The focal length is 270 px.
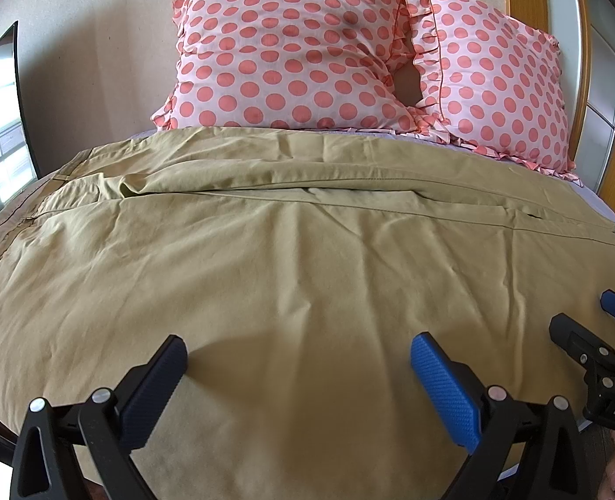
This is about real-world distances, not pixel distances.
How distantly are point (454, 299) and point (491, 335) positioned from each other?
30mm

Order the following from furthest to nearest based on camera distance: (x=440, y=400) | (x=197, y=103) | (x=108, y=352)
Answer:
1. (x=197, y=103)
2. (x=108, y=352)
3. (x=440, y=400)

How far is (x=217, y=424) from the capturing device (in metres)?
0.08

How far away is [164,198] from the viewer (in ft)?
0.65

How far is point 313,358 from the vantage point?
0.350ft

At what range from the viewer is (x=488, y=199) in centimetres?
21.4

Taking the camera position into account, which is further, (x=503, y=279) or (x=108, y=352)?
(x=503, y=279)

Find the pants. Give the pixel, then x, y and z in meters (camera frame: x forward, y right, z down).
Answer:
(283, 267), at (0.149, -0.013, 0.010)

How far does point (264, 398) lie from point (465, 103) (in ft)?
1.67

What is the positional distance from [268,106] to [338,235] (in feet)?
0.92

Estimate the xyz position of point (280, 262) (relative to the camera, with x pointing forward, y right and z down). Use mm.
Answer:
(153, -15, 7)

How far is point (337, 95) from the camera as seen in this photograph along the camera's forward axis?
35.9 cm

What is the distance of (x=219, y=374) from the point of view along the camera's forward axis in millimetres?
98

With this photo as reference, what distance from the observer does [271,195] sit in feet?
0.69

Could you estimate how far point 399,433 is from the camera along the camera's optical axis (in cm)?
8.0

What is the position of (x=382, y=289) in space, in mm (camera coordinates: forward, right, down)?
(137, 40, 21)

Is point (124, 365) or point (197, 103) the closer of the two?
point (124, 365)

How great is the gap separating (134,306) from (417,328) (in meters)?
0.15
